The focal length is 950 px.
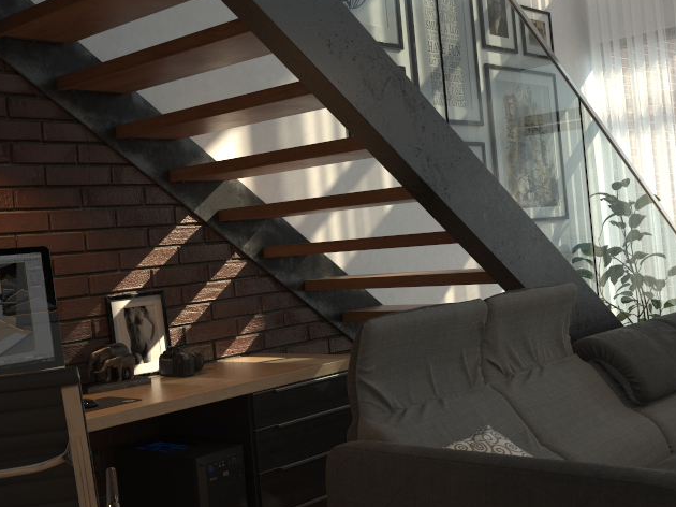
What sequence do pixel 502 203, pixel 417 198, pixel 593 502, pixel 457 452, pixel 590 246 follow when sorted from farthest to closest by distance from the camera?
pixel 590 246 → pixel 502 203 → pixel 417 198 → pixel 457 452 → pixel 593 502

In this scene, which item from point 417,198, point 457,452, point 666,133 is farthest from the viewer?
point 666,133

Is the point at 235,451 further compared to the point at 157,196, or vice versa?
the point at 157,196

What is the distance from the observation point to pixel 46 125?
348 centimetres

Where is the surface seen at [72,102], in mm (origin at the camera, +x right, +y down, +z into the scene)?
(-1006, -571, 3557)

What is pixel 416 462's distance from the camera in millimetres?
2472

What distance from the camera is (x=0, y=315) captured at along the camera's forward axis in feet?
10.3

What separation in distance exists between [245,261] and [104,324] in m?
0.79

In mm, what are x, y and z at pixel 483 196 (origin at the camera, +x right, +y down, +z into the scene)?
(529, -210, 3474)

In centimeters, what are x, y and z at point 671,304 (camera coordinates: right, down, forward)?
(166, 25, 481)

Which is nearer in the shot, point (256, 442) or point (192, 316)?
point (256, 442)

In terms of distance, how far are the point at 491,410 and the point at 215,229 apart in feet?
5.12

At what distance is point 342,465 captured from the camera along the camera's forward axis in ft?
8.62

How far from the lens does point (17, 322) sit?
3.17m

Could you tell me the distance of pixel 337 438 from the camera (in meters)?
3.70

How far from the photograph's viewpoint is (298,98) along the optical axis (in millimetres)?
3093

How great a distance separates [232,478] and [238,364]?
2.13 feet

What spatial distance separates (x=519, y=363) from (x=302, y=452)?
0.86 meters

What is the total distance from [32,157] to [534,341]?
1.94m

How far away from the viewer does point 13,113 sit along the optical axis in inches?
133

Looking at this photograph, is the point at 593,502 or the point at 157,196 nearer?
the point at 593,502

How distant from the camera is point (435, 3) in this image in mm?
3391

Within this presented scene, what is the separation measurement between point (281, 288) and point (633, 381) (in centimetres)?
161
